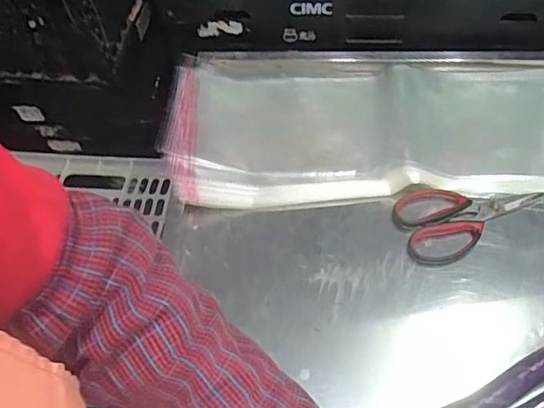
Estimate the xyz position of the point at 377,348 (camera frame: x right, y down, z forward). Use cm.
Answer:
(10.8, 14.7, 51.3)

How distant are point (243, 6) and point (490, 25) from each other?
34.6 centimetres

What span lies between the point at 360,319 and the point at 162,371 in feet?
0.813

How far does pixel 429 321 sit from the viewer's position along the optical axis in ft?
1.707

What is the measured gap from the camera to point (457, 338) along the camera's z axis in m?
0.505

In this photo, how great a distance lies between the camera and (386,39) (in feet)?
2.447

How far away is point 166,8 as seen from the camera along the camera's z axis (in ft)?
2.511

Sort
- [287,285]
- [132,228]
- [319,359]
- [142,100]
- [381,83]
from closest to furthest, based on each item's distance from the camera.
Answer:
[132,228], [319,359], [287,285], [381,83], [142,100]

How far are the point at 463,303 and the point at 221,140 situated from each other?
362mm

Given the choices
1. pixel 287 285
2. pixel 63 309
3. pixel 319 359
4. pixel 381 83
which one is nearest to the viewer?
pixel 63 309

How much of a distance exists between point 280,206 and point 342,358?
199 millimetres

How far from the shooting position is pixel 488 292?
0.535 metres

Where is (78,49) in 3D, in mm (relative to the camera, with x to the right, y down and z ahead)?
(-278, -224, 824)

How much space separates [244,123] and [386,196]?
0.714 feet

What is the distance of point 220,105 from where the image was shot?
728 mm

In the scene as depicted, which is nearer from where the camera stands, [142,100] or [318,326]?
[318,326]

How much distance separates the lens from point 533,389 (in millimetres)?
447

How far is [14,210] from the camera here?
28.4 centimetres

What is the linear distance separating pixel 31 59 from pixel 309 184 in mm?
507

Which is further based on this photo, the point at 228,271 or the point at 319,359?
the point at 228,271

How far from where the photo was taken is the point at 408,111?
0.694 metres

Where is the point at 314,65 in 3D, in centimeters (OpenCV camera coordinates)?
(6.3, -19.5, 75.5)

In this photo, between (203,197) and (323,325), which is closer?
(323,325)
